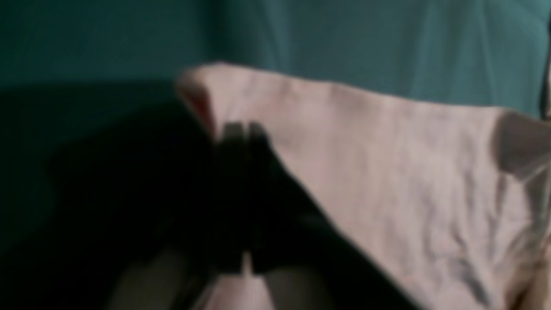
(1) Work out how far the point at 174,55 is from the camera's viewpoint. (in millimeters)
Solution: 123 mm from the camera.
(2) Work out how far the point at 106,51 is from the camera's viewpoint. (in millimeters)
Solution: 107 mm from the camera.
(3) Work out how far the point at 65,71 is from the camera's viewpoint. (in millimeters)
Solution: 100 mm from the camera.
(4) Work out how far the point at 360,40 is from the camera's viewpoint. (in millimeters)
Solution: 191 mm from the camera.
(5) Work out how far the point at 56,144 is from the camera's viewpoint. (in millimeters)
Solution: 100 mm from the camera.
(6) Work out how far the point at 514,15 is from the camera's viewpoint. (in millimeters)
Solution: 333 mm from the camera.
